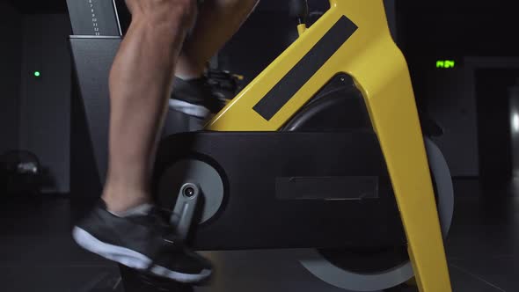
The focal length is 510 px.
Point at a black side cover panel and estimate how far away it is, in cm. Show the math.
Pixel: (280, 185)
Endpoints: (157, 174), (396, 204)
Apparent span = sqrt((396 - 157)**2 + (204 - 174)**2) = 241 px
Physical span ~ 57.5 cm
Depth = focal length * physical span / apparent span = 510 * 57.5 / 241 = 121.7 cm
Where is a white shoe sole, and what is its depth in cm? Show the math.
Pixel: (132, 259)
Endpoints: (72, 236), (199, 281)
Apparent span = sqrt((199 - 72)**2 + (281 - 236)**2) = 135 px
Physical span ~ 27.0 cm
Depth = focal length * physical span / apparent span = 510 * 27.0 / 135 = 102.0 cm
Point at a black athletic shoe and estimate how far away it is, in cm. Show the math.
Pixel: (140, 245)
Endpoints: (82, 222), (210, 272)
Apparent span = sqrt((210 - 82)**2 + (272 - 222)**2) = 137 px
Physical span ~ 27.7 cm
Depth = focal length * physical span / apparent span = 510 * 27.7 / 137 = 103.1 cm
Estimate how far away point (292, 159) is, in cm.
121.3
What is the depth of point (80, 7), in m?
1.23
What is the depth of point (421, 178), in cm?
122.8
